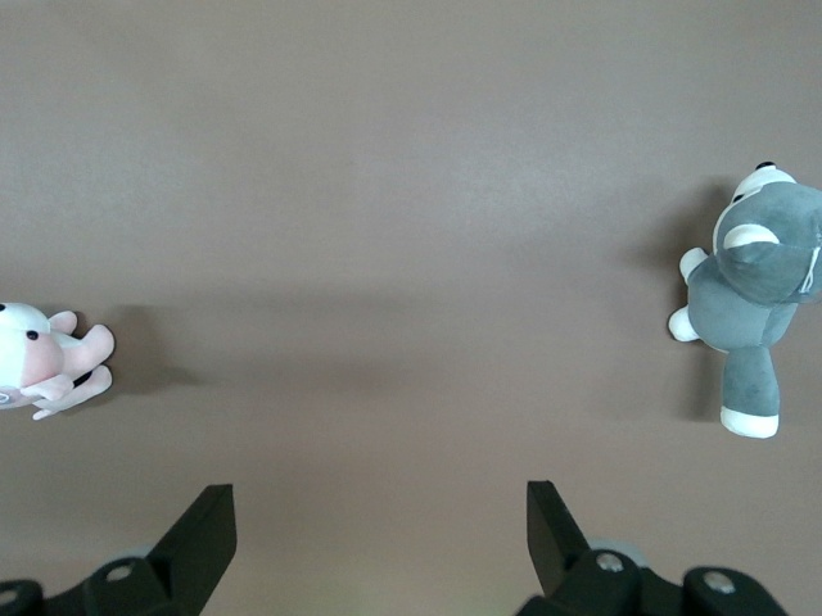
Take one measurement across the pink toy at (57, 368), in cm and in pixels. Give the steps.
Physical size ≈ 12.3 cm
Endpoints: (57, 315), (57, 412)
Size in pixels = 412 - 315 = 97 px
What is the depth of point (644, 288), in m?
0.602
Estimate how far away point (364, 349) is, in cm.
63.5
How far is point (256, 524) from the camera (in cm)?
68.4
